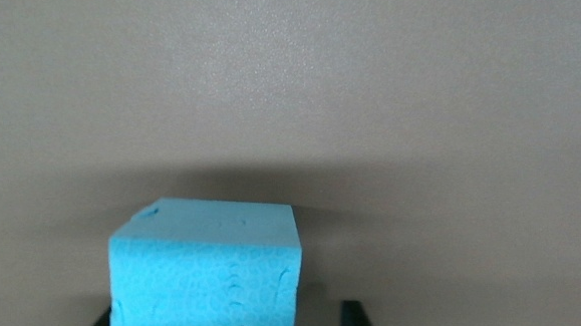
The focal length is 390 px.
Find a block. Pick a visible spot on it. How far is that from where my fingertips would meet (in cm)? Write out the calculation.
Where the fingertips would meet: at (238, 312), depth: about 16.4 cm
Block: at (205, 271), depth: about 11.8 cm
Ahead = object depth - fingertip depth = 11.8 - 16.4 = -4.6 cm
Right of the fingertips: about -0.7 cm
Down from the fingertips: about -3.0 cm
Distance = sqrt(ahead^2 + right^2 + down^2) = sqrt((-4.6)^2 + (-0.7)^2 + (-3.0)^2) = 5.5 cm
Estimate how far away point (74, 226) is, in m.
0.176
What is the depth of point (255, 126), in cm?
17.1
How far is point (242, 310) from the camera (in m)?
0.120
